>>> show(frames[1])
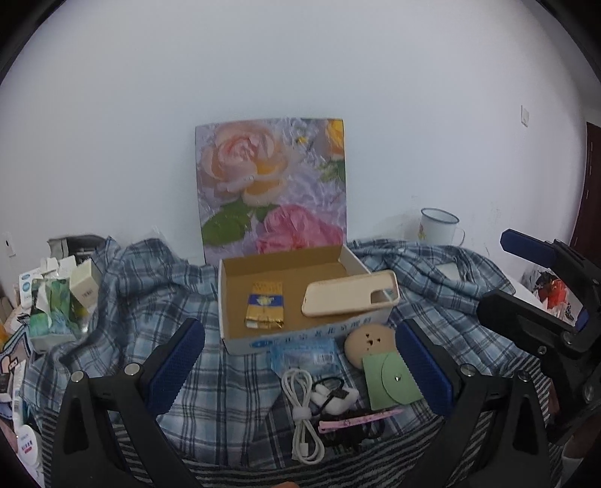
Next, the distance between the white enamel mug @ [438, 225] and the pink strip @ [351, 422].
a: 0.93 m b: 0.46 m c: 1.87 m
b
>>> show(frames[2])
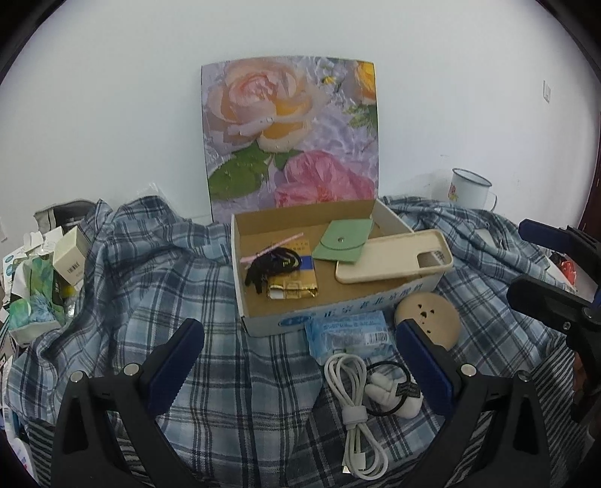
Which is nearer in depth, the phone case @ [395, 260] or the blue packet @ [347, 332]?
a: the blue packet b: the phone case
a
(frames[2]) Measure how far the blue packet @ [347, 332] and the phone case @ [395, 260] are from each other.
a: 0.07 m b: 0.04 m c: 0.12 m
c
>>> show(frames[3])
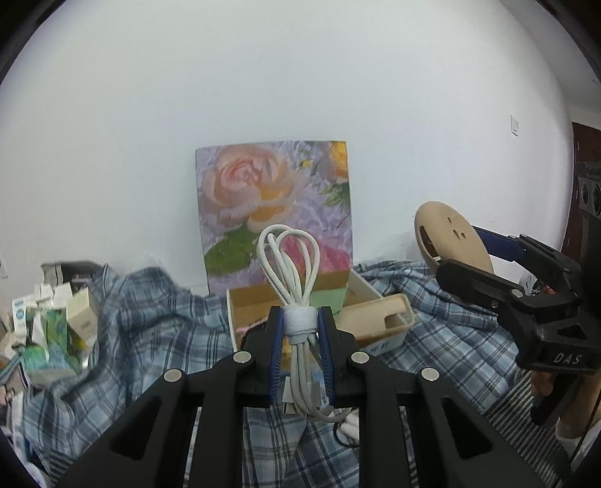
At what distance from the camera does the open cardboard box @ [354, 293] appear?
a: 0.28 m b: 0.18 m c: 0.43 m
c
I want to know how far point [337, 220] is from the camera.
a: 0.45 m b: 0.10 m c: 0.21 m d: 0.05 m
a
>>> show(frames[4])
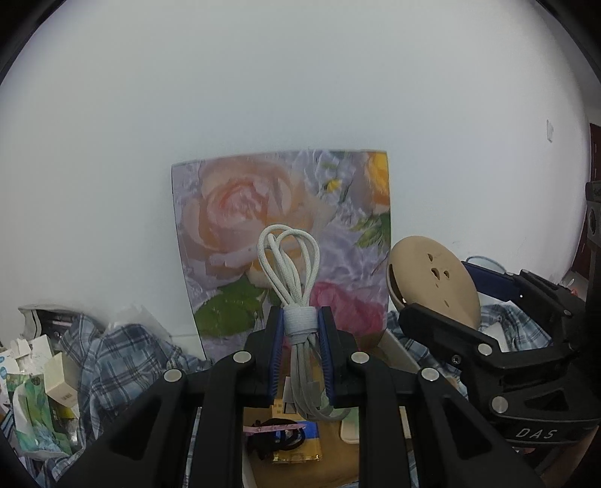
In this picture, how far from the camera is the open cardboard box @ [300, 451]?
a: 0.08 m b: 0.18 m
b
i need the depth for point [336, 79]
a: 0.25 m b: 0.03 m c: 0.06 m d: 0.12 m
a
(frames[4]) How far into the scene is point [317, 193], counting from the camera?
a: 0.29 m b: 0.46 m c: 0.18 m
a
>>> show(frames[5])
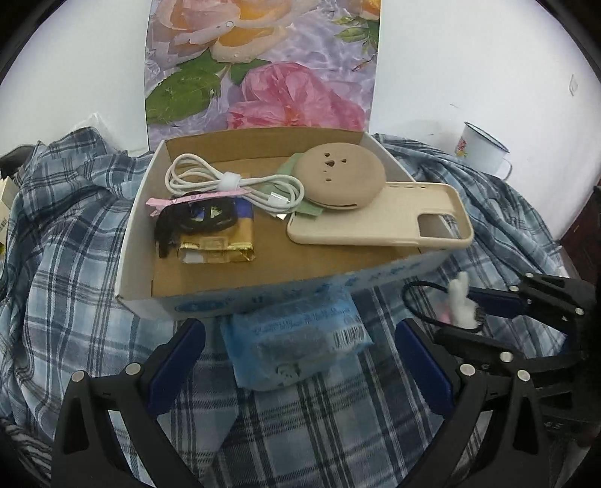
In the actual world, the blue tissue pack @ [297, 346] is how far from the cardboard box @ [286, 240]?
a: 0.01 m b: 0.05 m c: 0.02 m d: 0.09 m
d
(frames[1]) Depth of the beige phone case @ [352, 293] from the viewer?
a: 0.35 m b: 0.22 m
a
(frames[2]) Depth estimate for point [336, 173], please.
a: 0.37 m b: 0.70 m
a
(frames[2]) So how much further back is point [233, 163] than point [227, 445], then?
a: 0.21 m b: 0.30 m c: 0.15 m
a
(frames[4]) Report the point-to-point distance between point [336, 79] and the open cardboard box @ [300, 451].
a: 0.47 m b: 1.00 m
a
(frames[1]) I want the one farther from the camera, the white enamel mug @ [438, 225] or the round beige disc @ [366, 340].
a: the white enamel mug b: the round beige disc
a
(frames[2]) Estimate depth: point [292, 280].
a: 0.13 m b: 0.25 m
b
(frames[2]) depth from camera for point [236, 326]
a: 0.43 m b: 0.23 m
b
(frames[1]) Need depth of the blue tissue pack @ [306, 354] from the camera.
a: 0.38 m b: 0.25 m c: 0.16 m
b
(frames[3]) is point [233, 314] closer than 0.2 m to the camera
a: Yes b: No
b
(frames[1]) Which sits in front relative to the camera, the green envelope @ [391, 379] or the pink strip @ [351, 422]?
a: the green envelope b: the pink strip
b
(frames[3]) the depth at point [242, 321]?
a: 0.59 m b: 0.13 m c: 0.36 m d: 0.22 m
c
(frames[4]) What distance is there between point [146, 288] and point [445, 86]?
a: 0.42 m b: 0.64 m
b
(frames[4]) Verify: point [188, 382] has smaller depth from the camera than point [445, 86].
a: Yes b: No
a
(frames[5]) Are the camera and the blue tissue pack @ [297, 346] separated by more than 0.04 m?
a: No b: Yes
b
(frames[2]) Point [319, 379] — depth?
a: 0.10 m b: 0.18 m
b
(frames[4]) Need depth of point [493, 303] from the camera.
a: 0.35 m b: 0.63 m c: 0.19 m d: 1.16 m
a
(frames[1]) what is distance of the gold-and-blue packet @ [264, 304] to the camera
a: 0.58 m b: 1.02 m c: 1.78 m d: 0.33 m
d
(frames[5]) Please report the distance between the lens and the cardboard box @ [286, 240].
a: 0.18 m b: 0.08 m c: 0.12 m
a
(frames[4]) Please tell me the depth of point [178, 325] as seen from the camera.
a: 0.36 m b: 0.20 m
a
